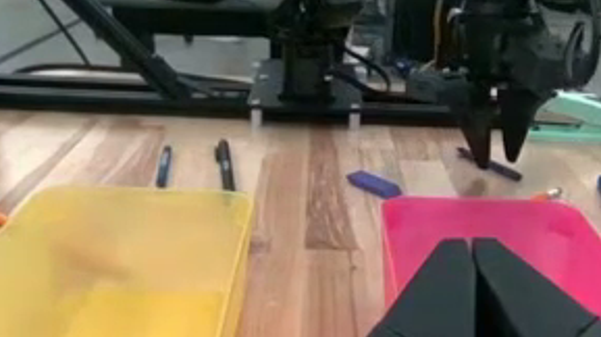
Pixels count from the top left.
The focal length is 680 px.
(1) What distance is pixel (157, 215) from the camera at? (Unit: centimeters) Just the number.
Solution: 41.6
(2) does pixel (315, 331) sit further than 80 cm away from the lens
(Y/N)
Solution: N
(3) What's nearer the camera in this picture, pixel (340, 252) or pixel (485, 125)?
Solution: pixel (340, 252)
